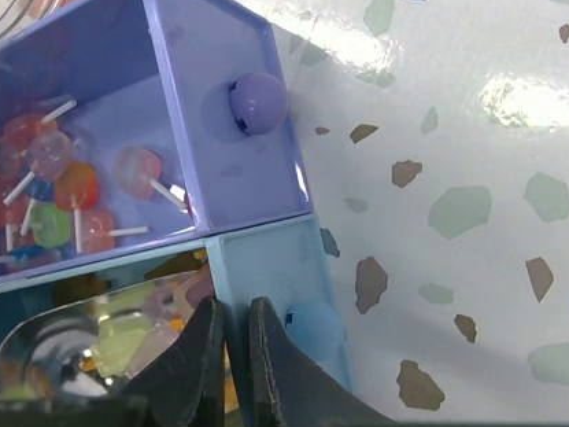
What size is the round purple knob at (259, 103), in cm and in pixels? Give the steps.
Physical size: about 1.8 cm
Edges: (259, 73), (259, 133)
Size in the image = 133 - 73 = 60 px
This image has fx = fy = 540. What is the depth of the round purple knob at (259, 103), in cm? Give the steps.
Distance = focal length * physical size / size in the image = 540 * 1.8 / 60 = 16.2 cm
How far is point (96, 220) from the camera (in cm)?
24.2
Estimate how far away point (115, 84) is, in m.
0.221
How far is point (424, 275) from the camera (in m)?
0.187
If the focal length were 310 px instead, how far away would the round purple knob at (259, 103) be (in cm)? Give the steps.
Distance = focal length * physical size / size in the image = 310 * 1.8 / 60 = 9.3 cm
